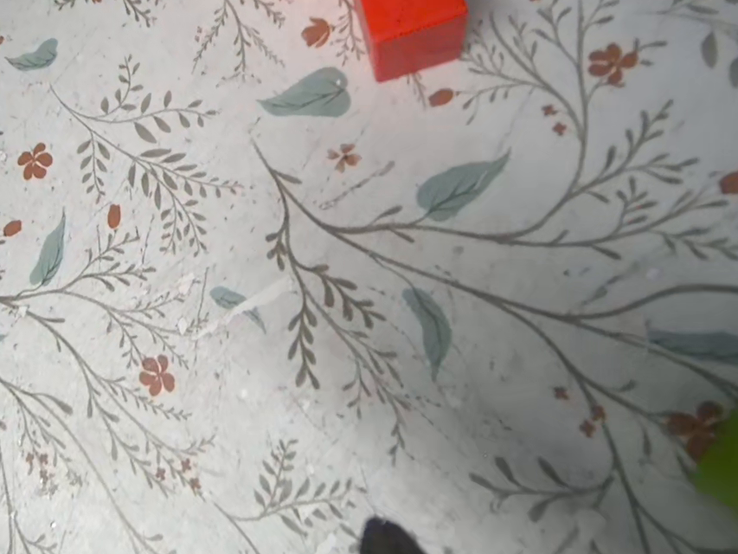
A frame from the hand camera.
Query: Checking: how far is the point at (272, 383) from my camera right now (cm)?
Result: around 20.6 cm
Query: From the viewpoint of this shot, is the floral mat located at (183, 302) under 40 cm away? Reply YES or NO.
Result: YES
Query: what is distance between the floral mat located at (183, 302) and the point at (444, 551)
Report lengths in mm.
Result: around 111 mm
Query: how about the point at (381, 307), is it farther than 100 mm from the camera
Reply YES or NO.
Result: YES
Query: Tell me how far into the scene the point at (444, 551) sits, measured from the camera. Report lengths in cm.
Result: around 19.7 cm
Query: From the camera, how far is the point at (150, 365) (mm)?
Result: around 208 mm
